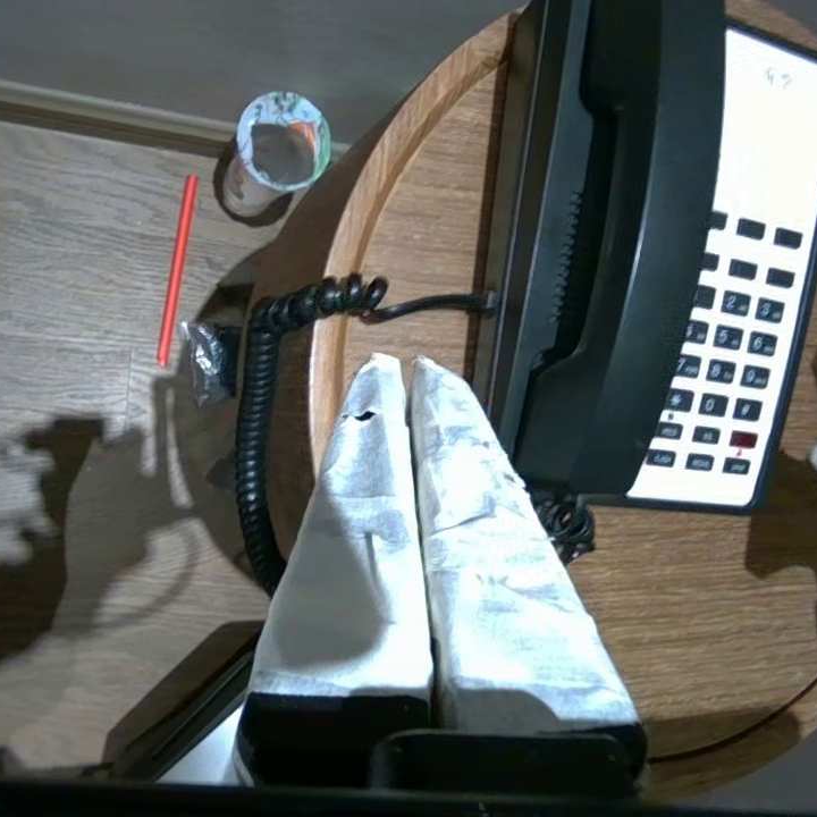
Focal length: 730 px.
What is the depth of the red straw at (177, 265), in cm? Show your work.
Physical span ~ 23.9 cm
Endpoints: (161, 364), (193, 175)
Span in the image = sqrt((193 - 161)**2 + (364 - 175)**2) = 192 px
Distance from the camera = focal length * physical span / span in the image = 730 * 23.9 / 192 = 90.9 cm
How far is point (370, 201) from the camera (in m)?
0.305
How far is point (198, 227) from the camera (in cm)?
90.8
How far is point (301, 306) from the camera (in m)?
0.290
